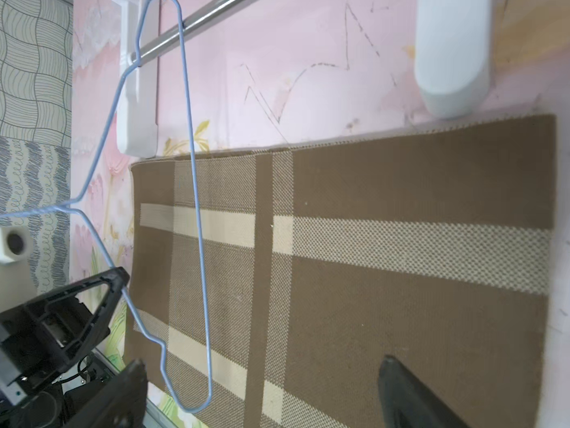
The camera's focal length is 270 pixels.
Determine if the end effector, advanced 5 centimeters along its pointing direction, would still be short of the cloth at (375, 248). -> yes
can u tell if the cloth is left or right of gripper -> right
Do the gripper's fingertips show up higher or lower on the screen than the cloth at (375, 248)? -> lower
